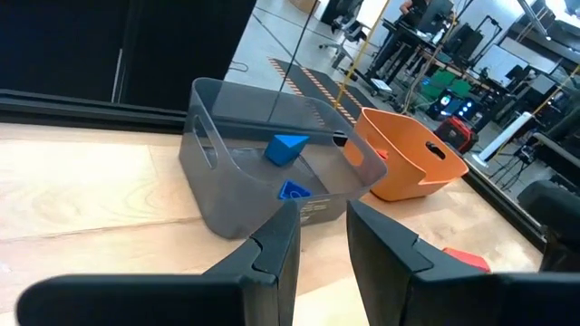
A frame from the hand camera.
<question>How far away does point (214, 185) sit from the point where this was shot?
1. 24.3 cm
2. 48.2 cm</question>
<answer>1.</answer>
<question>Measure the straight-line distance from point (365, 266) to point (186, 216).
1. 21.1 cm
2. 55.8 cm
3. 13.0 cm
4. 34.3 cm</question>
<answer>1.</answer>
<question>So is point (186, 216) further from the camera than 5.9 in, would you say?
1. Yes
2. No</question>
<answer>1.</answer>
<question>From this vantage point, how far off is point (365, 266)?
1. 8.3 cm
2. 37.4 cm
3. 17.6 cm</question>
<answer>1.</answer>
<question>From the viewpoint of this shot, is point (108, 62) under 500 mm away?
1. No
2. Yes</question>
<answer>1.</answer>
